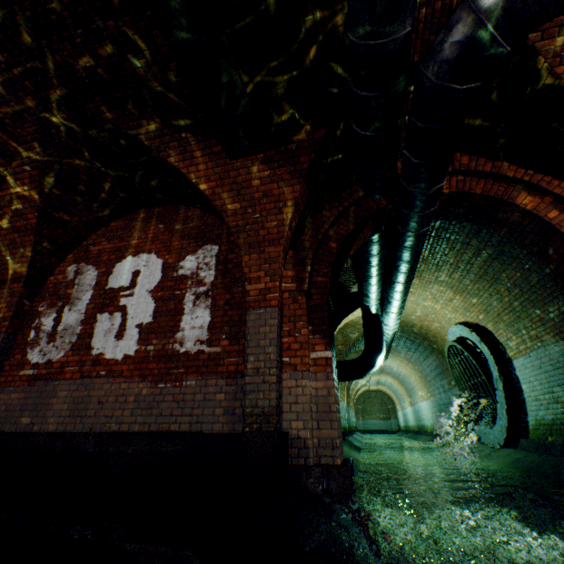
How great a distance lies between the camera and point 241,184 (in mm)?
4410

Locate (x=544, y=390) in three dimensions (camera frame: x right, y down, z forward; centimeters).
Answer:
(527, 219, 585)

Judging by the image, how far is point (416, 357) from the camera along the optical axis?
49.2 feet

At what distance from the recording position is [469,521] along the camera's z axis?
3.30 meters

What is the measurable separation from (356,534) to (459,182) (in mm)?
4631

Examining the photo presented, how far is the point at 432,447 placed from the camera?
12.3m

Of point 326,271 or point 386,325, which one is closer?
point 326,271

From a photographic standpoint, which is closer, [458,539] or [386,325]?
[458,539]

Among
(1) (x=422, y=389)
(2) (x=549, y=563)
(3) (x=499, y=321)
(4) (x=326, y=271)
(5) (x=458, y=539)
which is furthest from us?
(1) (x=422, y=389)

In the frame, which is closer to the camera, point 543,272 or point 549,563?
point 549,563

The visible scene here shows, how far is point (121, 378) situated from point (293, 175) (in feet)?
13.1

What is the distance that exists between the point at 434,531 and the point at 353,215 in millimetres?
4011

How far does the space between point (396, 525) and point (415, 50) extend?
16.8ft

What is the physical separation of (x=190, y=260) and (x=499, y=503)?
5.89 meters

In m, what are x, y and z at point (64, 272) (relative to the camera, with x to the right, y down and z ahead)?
(-4.32, -0.20, 5.77)

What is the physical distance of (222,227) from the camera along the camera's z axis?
206 inches

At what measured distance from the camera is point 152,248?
5444 millimetres

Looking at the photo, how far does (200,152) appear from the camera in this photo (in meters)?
4.32

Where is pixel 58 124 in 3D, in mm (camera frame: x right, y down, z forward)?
(-3319, -2336, 4306)

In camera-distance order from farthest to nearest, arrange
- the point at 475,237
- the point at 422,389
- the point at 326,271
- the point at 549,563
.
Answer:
1. the point at 422,389
2. the point at 475,237
3. the point at 326,271
4. the point at 549,563

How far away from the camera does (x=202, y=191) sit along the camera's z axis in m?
4.55

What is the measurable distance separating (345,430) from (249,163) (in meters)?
16.6

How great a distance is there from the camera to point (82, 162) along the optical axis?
491cm
